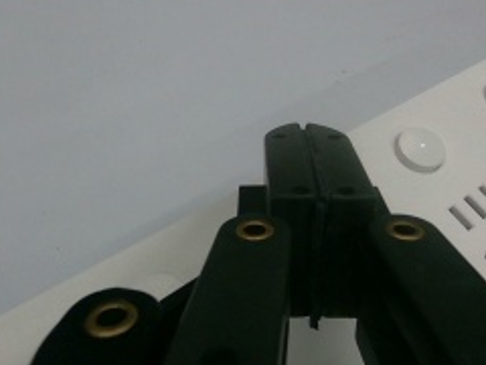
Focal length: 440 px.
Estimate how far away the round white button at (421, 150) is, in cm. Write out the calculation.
Actual size ≈ 1.5 cm
Endpoints: (395, 150), (444, 150)
Size in pixels = 444 - 395 = 49 px
Depth = focal length × actual size / size in pixels = 440 × 1.5 / 49 = 13.5 cm
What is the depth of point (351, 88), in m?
0.188
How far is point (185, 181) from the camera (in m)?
0.155
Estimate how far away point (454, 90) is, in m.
0.146
